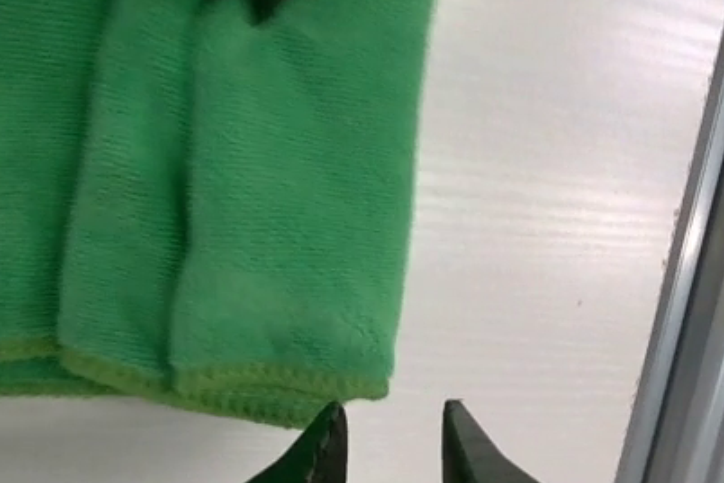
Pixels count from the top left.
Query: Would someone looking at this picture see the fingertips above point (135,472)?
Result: Yes
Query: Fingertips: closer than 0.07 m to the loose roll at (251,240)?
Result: Yes
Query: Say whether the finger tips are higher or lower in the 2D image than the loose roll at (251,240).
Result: Lower
